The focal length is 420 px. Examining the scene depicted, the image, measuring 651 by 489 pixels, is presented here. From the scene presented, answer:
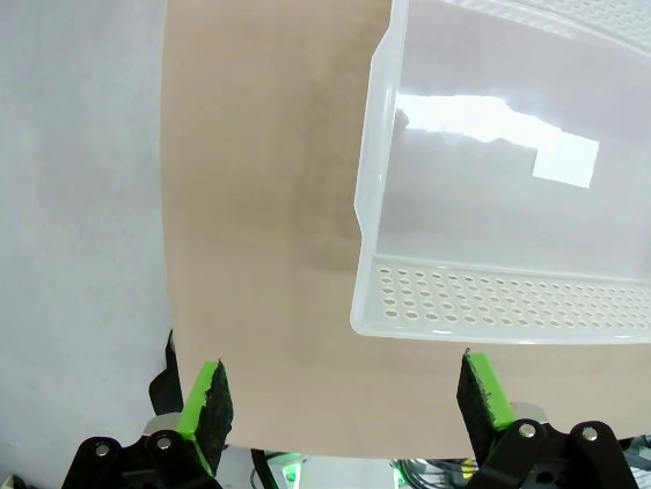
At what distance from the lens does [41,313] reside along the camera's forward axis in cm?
135.6

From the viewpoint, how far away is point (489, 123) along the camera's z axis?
0.250 metres

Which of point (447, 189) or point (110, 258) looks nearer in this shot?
point (447, 189)

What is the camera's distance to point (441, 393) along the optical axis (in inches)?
13.16

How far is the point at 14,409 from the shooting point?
63.89 inches

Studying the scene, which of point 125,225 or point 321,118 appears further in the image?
point 125,225

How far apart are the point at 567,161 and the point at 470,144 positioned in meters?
0.075

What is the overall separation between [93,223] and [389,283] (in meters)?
1.219

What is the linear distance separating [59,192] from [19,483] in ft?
7.706

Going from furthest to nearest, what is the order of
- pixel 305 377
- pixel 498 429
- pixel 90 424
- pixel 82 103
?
pixel 90 424 > pixel 82 103 > pixel 305 377 > pixel 498 429

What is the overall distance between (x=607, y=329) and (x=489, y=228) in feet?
0.360

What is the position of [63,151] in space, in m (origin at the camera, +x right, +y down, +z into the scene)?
(-0.818, -0.288, 1.108)

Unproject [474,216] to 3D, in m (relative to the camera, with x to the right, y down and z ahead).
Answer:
(0.102, -0.019, 0.275)

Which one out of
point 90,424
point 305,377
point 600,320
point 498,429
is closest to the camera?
point 498,429

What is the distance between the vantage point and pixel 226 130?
25.9 centimetres

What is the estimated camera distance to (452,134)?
0.254 meters

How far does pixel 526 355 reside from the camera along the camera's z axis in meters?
0.317

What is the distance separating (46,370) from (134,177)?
1036 mm

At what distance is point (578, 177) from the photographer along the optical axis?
25.9cm

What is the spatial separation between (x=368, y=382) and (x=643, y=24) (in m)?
0.332

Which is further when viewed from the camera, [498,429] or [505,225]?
[505,225]

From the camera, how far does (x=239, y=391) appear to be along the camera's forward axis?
1.117 ft

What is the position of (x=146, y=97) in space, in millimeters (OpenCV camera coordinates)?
(-496, -404, 1041)
